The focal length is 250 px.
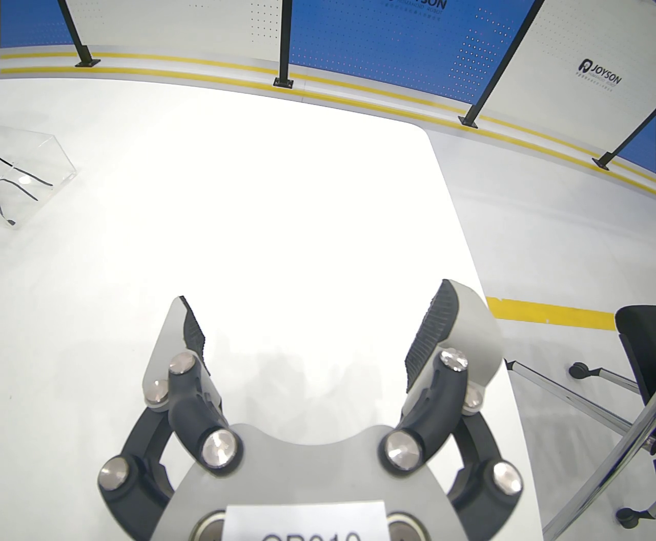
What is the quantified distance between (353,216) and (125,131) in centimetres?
31.7

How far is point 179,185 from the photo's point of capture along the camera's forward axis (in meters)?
0.272

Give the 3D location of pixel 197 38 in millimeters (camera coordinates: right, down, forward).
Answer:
(-722, -1379, 1386)

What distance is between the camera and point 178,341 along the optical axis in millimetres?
86

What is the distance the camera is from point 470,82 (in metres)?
1.767

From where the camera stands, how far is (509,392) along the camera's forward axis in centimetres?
19.2

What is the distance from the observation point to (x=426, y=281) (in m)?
0.239

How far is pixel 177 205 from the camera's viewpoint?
25.6 centimetres

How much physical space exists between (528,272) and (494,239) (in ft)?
0.700

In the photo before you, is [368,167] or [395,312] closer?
[395,312]

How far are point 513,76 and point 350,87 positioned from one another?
1267mm

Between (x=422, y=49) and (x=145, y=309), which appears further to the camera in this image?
(x=422, y=49)

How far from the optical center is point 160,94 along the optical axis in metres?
0.368

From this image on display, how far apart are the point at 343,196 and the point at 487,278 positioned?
1051 mm

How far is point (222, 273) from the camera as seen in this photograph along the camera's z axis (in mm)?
218

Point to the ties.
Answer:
(23, 187)

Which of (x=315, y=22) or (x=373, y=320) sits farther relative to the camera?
(x=315, y=22)

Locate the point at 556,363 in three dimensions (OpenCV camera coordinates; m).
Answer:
(0.900, 0.357, 0.882)
